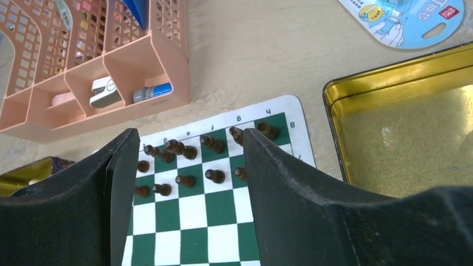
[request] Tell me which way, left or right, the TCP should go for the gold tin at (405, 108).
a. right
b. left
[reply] a
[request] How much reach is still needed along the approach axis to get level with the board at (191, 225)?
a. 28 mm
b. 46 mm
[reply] a
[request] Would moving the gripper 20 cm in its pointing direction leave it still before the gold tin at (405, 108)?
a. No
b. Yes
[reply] a
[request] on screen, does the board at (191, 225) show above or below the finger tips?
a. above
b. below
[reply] b
